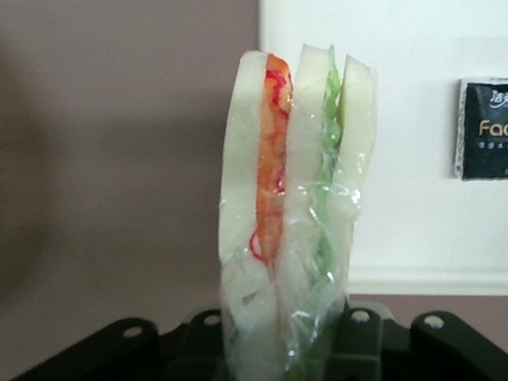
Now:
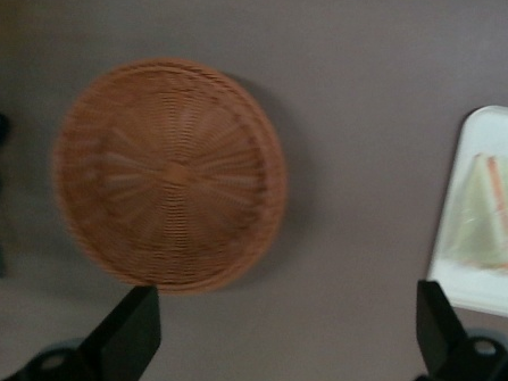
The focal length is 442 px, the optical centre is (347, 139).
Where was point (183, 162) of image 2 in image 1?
out of view
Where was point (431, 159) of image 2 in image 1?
[225, 59]
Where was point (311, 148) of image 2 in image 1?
[17, 73]
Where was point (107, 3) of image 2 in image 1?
out of view
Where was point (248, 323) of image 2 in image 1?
[1, 372]
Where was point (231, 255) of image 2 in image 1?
out of view
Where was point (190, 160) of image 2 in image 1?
out of view
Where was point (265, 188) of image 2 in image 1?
out of view
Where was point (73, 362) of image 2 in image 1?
on the gripper
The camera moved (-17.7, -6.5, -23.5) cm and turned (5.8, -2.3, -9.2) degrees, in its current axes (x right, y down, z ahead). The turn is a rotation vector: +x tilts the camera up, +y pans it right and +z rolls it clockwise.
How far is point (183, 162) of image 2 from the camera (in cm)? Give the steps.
In image 1: out of view, so can't triangulate
Depth by eye ≈ 57.5 cm
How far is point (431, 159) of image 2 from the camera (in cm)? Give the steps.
In image 1: (225, 59)
Lens distortion: small
Without the rotation = (225, 59) rotated by (-5.8, 2.3, 9.2) degrees = (256, 88)
Shift in x = 256 − 431 = -175 px
Pixels from centre = 256 − 347 = -91 px
Depth = (focal length × move right − pixels from centre × move ahead) ÷ shift = (442 × (-17.7) − (-91) × (-23.5)) ÷ (-175) = (-7823.4 − 2138.5) ÷ (-175) = -9961.9 ÷ (-175) = 56.9 cm
